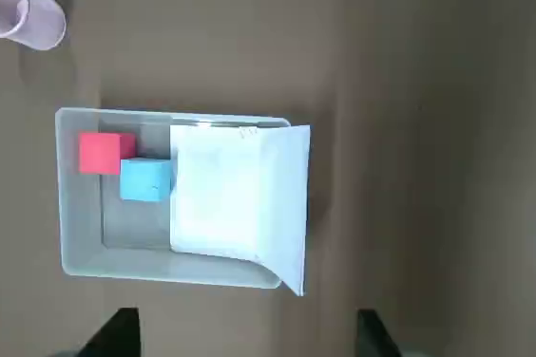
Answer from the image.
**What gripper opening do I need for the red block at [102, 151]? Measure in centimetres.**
About 8.0 centimetres.

